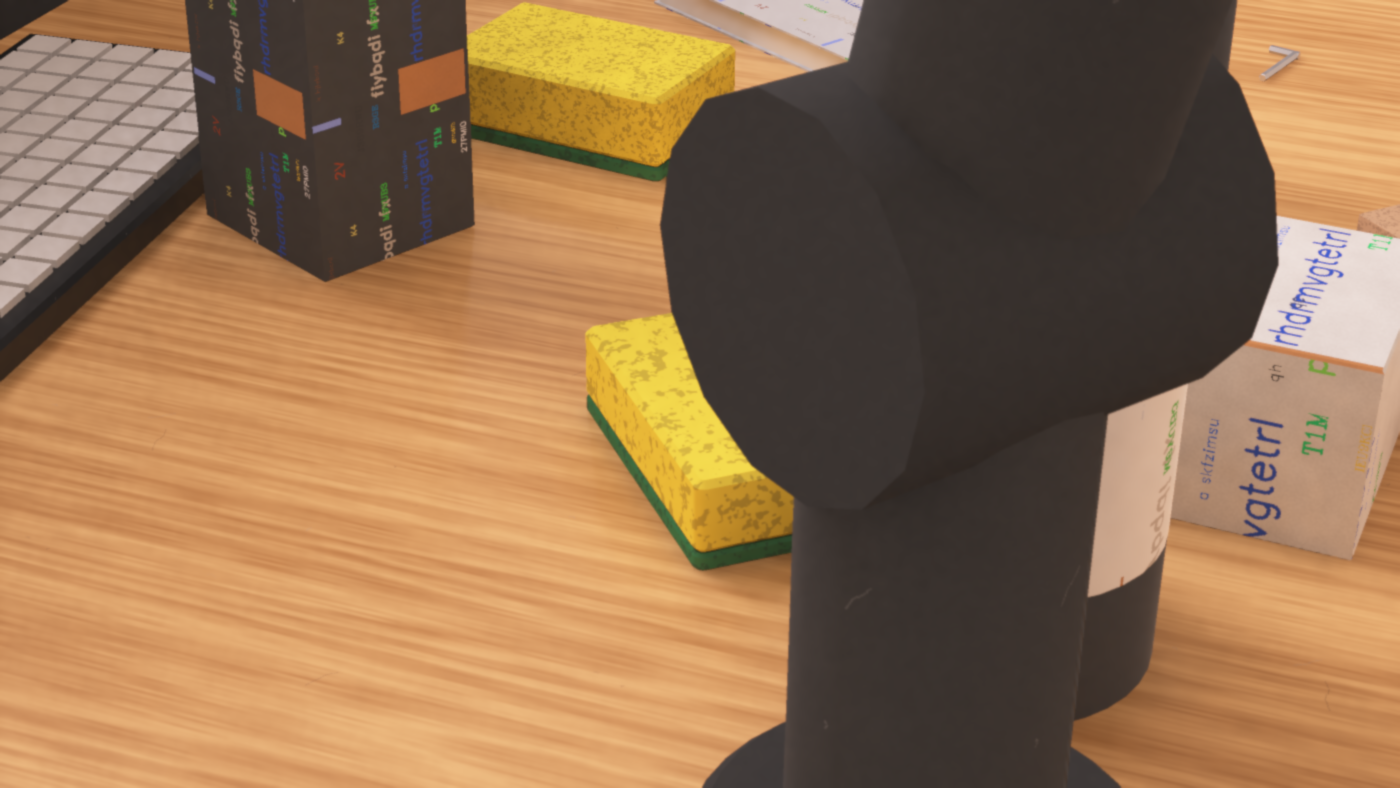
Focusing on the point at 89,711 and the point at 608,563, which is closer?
the point at 89,711

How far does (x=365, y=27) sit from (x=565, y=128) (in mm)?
133

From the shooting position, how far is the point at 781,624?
0.665 metres

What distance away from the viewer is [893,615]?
47.2 cm

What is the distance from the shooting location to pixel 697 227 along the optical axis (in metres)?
0.457

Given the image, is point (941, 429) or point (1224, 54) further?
point (1224, 54)

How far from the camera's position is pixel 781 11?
1.040m

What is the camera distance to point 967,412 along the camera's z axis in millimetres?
423

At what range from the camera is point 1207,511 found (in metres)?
0.707

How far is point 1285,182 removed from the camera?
0.925 m

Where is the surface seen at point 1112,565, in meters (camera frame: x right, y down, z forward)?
(0.106, 0.044, 0.607)

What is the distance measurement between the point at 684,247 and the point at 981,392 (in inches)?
2.90

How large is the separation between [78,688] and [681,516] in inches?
6.91

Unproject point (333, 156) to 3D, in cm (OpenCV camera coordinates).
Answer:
(-12.7, -8.2, 82.2)

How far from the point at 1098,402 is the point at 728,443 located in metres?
0.249

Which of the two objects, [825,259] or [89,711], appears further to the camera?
[89,711]

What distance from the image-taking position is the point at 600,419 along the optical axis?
75.2 cm
